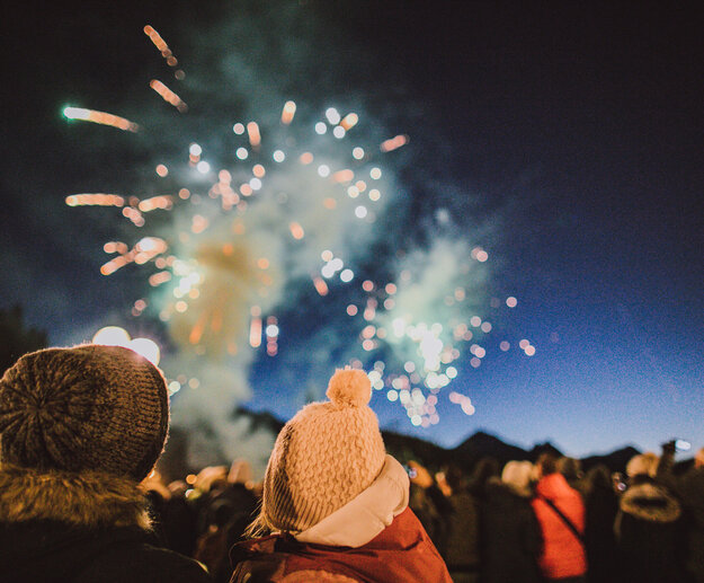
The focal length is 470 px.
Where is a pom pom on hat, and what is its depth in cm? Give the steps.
Location: (349, 388)
Edges: (328, 386), (371, 390)
Size in pixels = sqrt((371 - 328)**2 + (390 - 386)**2) = 43 px
Actual size ~ 8.6 cm
Distance from the camera = focal length * actual size / size in pixels = 470 * 8.6 / 43 = 94.0 cm
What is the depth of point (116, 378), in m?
0.790
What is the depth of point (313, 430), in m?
0.868
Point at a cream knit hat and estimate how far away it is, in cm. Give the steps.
Location: (323, 456)
Edges: (277, 529), (368, 379)
Size in pixels = sqrt((368 - 277)**2 + (529 - 379)**2) = 175 px
Actual size ~ 31.5 cm
Distance from the camera = focal length * actual size / size in pixels = 470 * 31.5 / 175 = 84.6 cm
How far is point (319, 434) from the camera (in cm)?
86.0
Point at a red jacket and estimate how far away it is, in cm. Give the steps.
Location: (345, 563)
Edges: (232, 563), (439, 556)
Size in pixels = sqrt((439 - 232)**2 + (563 - 556)**2) = 207 px
Actual size ~ 34.7 cm
Distance from the camera = focal length * actual size / size in pixels = 470 * 34.7 / 207 = 78.8 cm
